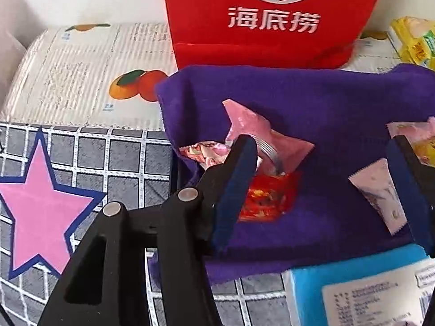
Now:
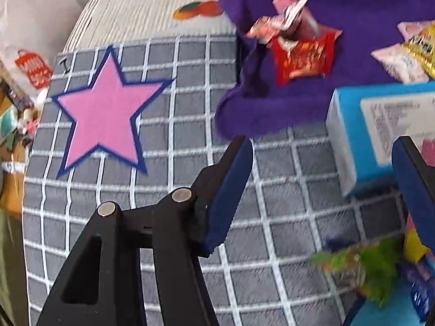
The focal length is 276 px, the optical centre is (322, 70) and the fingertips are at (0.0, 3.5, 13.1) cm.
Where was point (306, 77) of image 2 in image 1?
[260, 222]
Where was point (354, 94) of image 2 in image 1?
[315, 278]
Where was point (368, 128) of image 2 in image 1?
[329, 322]
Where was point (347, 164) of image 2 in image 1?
out of view
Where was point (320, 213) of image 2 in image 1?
out of view
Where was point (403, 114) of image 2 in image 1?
[375, 298]
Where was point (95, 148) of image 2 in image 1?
[37, 258]
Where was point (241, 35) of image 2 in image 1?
[178, 154]
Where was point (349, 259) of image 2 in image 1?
out of view
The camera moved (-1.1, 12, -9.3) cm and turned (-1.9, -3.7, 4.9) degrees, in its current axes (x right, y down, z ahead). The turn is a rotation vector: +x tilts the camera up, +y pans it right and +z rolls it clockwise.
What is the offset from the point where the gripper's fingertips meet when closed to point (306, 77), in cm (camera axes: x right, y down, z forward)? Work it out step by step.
Match in image 1: (260, 222)
Lens distortion: too large to triangulate
Depth ≈ 32.5 cm
Right of the camera = (x - centre x) × depth / focal length = (306 - 322) × 32.5 / 276 = -1.9 cm
Down from the camera = (y - centre y) × depth / focal length = (77 - 70) × 32.5 / 276 = 0.8 cm
From the fingertips = (right, down, depth) - fingertips = (-1.9, 0.8, 32.5) - (0.0, 3.5, 13.1) = (-1.9, -2.7, 19.4) cm
Between the fingers? no
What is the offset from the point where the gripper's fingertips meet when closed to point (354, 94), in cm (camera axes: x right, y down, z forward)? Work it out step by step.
Match in image 1: (315, 278)
Lens distortion: too large to triangulate
Depth ≈ 25.1 cm
Right of the camera = (x - centre x) × depth / focal length = (354 - 322) × 25.1 / 276 = 2.9 cm
Down from the camera = (y - centre y) × depth / focal length = (94 - 70) × 25.1 / 276 = 2.2 cm
From the fingertips = (right, down, depth) - fingertips = (2.9, 2.2, 25.1) - (0.0, 3.5, 13.1) = (2.9, -1.3, 12.0) cm
Between the fingers? no
